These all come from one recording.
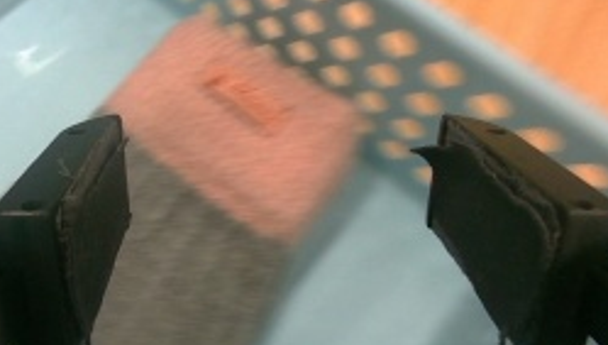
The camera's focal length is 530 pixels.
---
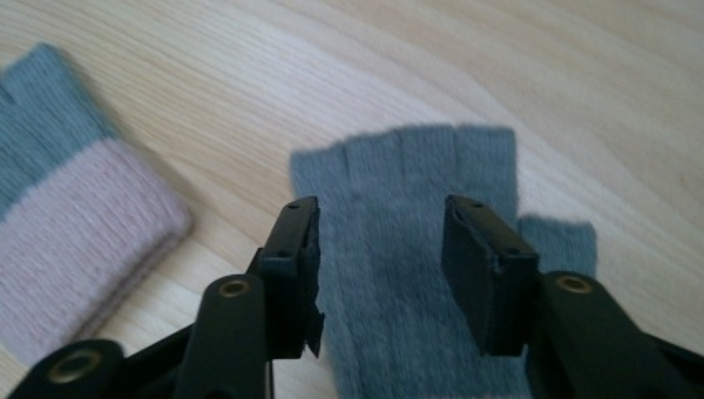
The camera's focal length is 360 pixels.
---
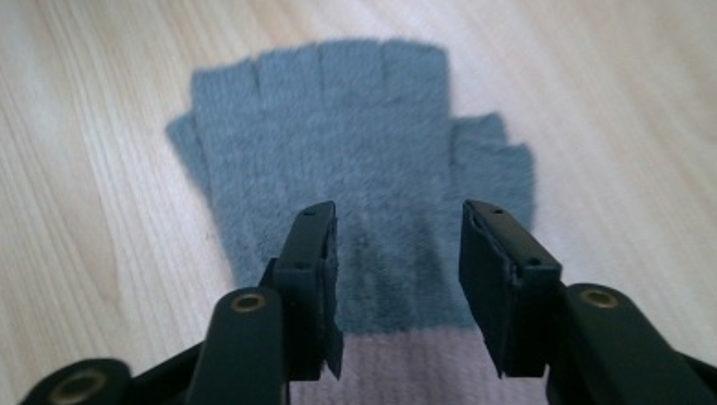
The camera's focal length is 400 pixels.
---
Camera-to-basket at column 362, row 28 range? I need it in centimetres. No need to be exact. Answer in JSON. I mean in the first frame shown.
{"answer_cm": 17}
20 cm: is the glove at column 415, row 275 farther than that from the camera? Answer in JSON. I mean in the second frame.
{"answer": false}
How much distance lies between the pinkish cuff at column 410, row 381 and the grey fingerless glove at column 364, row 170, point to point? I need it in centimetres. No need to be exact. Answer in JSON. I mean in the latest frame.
{"answer_cm": 8}
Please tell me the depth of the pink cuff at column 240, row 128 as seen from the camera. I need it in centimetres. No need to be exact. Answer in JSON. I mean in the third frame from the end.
{"answer_cm": 16}
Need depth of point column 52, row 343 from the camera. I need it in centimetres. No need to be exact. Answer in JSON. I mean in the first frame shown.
{"answer_cm": 7}
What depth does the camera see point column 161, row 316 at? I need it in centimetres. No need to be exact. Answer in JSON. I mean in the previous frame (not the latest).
{"answer_cm": 14}
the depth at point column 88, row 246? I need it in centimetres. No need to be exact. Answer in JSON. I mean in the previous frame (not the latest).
{"answer_cm": 13}
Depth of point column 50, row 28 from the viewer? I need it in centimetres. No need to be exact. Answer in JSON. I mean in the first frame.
{"answer_cm": 23}
